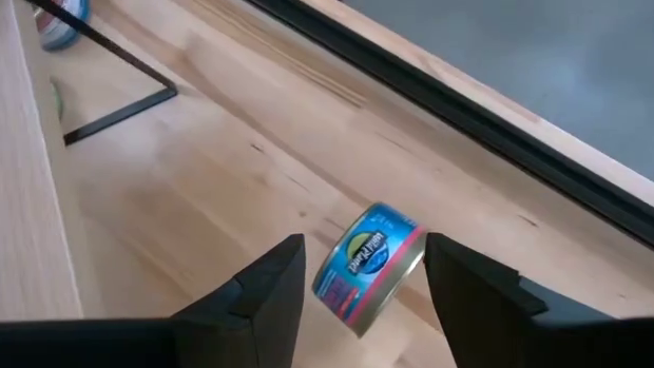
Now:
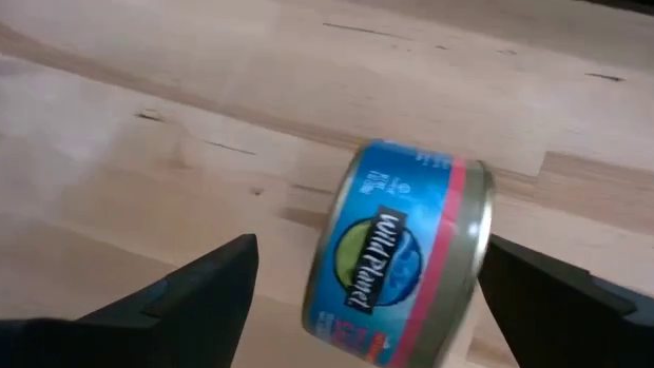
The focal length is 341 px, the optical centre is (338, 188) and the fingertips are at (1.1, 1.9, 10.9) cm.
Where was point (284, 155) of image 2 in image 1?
[326, 198]
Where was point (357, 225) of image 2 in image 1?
[364, 232]
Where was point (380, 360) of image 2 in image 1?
[349, 308]
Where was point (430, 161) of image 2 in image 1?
[407, 221]
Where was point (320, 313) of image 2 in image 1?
[330, 271]
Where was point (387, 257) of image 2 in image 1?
[372, 251]
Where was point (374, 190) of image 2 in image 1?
[377, 221]
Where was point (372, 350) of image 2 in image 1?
[348, 299]
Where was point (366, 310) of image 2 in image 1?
[353, 274]
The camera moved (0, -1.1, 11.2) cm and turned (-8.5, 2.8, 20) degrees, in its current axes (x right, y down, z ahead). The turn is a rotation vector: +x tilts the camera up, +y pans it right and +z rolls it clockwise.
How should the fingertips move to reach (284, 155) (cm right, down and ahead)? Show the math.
Match in image 1: (326, 198)
Lens distortion: small
Corrected for the turn = (326, 198) rotated by (8.5, -2.8, -20) degrees = (305, 155)
Parallax in x = 305 − 284 = 21 px
Pixels from centre = 305 − 338 = -33 px
Depth = (focal length × move right − pixels from centre × move ahead) / parallax = (341 × 0 − (-33) × 11.2) / 21 = (0 − (-369.6)) / 21 = 369.6 / 21 = 17.6 cm
Right of the camera = (x − centre x) × depth / focal length = (284 − 338) × 17.6 / 341 = -2.8 cm
Down from the camera = (y − centre y) × depth / focal length = (155 − 188) × 17.6 / 341 = -1.7 cm
Offset = (right, down, depth) − fingertips = (-2.8, -1.7, 17.6) − (1.1, 1.9, 10.9) = (-3.9, -3.6, 6.7) cm
Is that point where the fingertips would close? no
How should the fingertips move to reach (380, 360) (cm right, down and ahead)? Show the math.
Match in image 1: (349, 308)
Lens distortion: small
Corrected for the turn = (349, 308) rotated by (8.5, -2.8, -20) degrees = (363, 247)
Parallax in y = 247 − 360 = -113 px
Pixels from centre = 247 − 188 = 59 px
Depth = (focal length × move down − pixels from centre × move ahead) / parallax = (341 × (-1.1) − 59 × 11.2) / (-113) = (-375.1 − 660.8) / (-113) = -1035.9 / (-113) = 9.2 cm
Right of the camera = (x − centre x) × depth / focal length = (380 − 338) × 9.2 / 341 = 1.1 cm
Down from the camera = (y − centre y) × depth / focal length = (360 − 188) × 9.2 / 341 = 4.6 cm
Offset = (right, down, depth) − fingertips = (1.1, 4.6, 9.2) − (1.1, 1.9, 10.9) = (0.0, 2.7, -1.7) cm
Is that point where the fingertips would close? no
